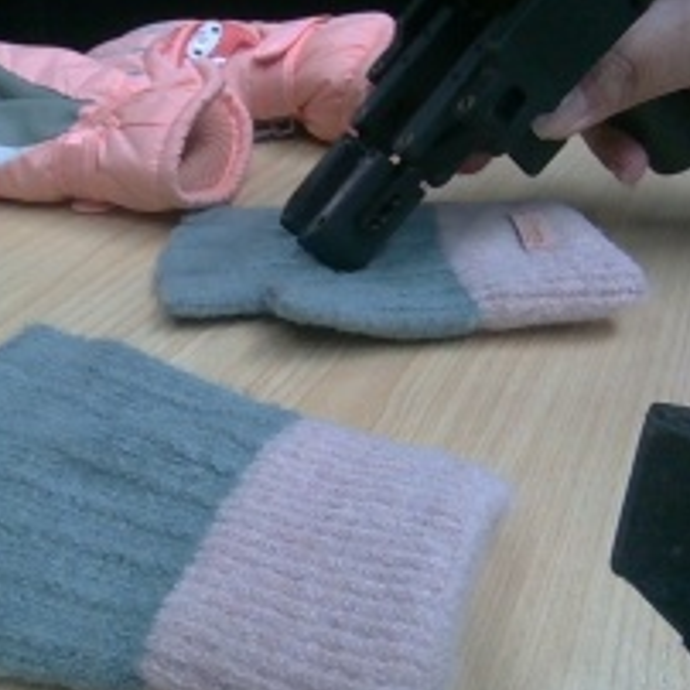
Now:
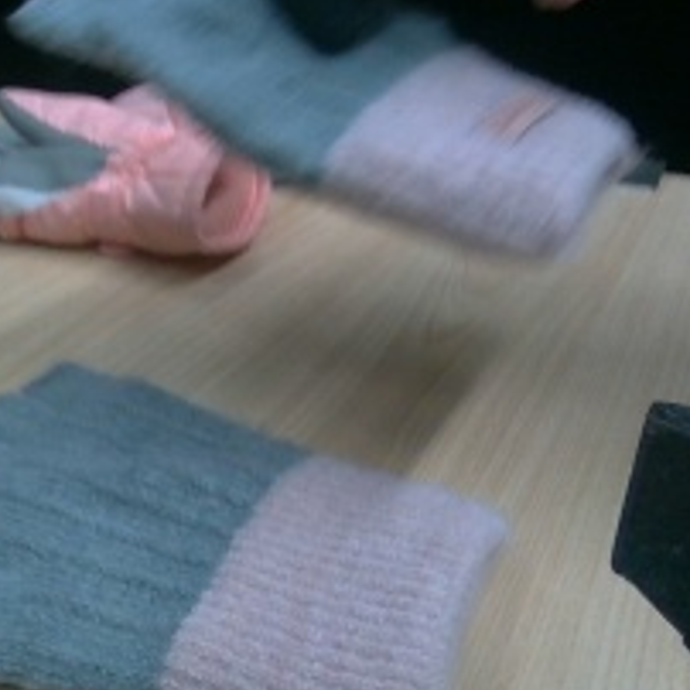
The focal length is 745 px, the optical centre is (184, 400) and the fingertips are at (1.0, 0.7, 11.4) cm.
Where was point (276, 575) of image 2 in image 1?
[265, 548]
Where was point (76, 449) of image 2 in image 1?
[49, 415]
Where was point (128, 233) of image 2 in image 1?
[103, 190]
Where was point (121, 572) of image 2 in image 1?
[97, 547]
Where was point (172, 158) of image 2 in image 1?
[148, 110]
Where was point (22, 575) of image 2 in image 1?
out of view
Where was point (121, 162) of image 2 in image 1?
[94, 115]
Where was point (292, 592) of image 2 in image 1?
[282, 566]
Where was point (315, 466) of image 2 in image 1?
[305, 430]
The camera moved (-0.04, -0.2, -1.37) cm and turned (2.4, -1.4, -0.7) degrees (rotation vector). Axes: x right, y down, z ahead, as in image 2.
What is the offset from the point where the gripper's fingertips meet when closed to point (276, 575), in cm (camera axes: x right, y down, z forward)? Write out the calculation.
Same point in image 1: (265, 548)
Lens distortion: small
Without the rotation = (265, 548) rotated by (-2.4, 1.4, 0.7) degrees = (282, 582)
Disparity in y = 582 - 575 = 7 px, too small to triangulate
Depth ≈ 16.1 cm
Right of the camera = (x - centre x) × depth / focal length = (276 - 184) × 16.1 / 745 = 2.0 cm
Down from the camera = (y - centre y) × depth / focal length = (575 - 400) × 16.1 / 745 = 3.8 cm
From the fingertips = (right, down, depth) - fingertips = (2.0, 3.8, 16.1) - (1.0, 0.7, 11.4) = (1.0, 3.1, 4.7) cm
If I closed now, would that point be between the fingertips? no
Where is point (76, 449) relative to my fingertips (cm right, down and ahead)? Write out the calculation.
Same point in image 1: (49, 415)
Lens distortion: small
Without the rotation = (49, 415) rotated by (-2.4, 1.4, 0.7) degrees = (67, 445)
Disparity in x = 67 - 76 = -9 px, too small to triangulate
Depth ≈ 21.3 cm
Right of the camera = (x - centre x) × depth / focal length = (76 - 184) × 21.3 / 745 = -3.1 cm
Down from the camera = (y - centre y) × depth / focal length = (449 - 400) × 21.3 / 745 = 1.4 cm
From the fingertips = (right, down, depth) - fingertips = (-3.1, 1.4, 21.3) - (1.0, 0.7, 11.4) = (-4.1, 0.7, 9.9) cm
If I closed now, would that point be between the fingertips? no
